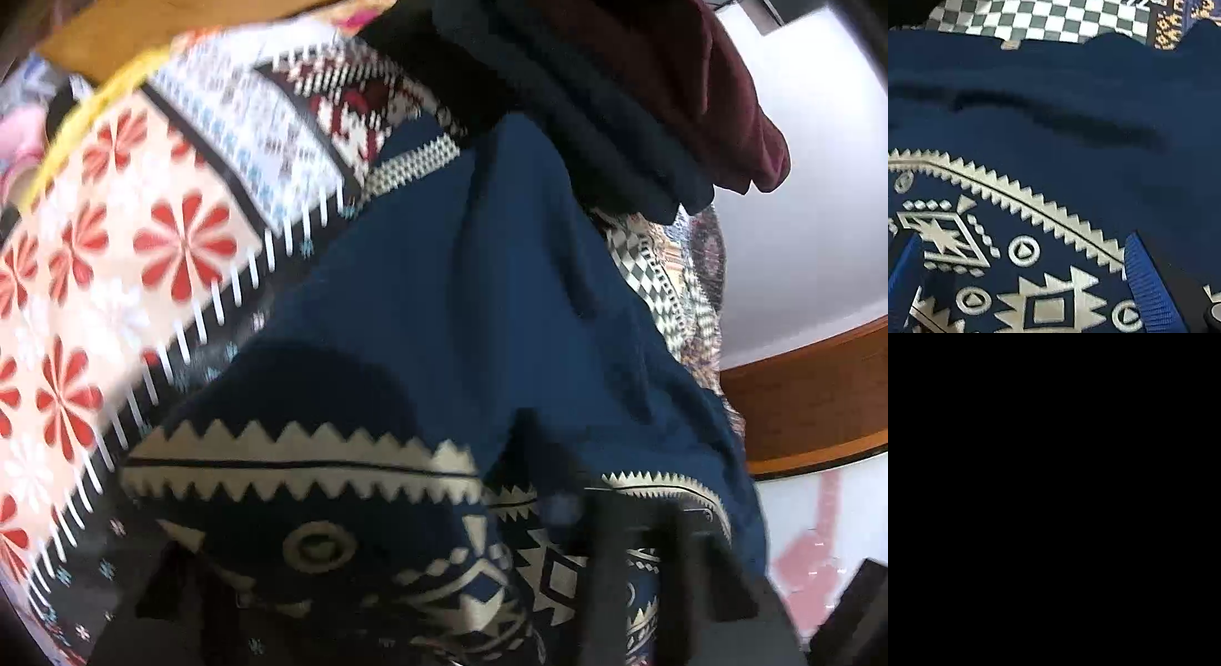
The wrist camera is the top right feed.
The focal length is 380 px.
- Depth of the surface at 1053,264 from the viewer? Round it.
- The depth is 14 cm.
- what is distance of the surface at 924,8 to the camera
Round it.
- Close to 32 cm.
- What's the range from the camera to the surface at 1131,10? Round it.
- That's 31 cm.
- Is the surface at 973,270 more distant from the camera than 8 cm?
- Yes
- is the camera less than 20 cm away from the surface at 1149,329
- Yes
